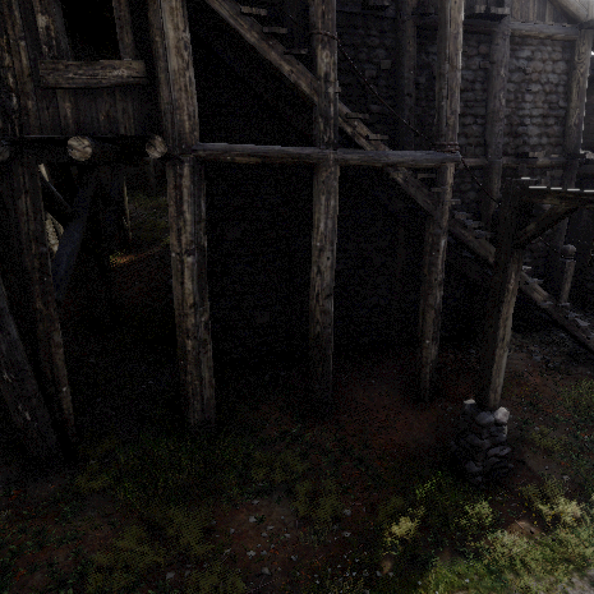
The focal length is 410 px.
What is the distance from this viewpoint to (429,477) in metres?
6.42

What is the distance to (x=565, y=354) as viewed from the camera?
10.6 meters

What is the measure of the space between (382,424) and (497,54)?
8737 millimetres

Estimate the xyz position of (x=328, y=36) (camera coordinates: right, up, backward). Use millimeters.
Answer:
(523, 3989, -6490)

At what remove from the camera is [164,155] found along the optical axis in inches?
254

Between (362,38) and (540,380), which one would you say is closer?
(362,38)

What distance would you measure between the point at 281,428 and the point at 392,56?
8.18 metres

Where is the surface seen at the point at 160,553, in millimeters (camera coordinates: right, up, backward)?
(-1708, -3260, -5156)

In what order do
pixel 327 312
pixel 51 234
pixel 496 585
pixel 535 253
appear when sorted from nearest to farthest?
pixel 496 585 → pixel 327 312 → pixel 535 253 → pixel 51 234

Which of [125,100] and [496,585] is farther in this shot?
[125,100]

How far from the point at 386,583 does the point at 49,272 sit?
6607mm

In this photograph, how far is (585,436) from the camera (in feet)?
24.9

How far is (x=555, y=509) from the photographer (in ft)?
18.9

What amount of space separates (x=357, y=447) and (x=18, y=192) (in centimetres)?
673

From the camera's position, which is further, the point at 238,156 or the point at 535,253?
the point at 535,253

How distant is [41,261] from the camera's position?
6.58 m

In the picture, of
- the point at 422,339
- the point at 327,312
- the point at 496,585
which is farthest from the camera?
the point at 422,339

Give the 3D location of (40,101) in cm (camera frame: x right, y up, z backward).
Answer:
(-352, 268, -611)

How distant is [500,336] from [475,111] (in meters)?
6.38

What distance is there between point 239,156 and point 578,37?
9.22 meters

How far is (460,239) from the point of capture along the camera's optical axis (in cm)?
800

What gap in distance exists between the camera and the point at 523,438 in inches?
298

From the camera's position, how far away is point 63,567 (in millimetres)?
5166
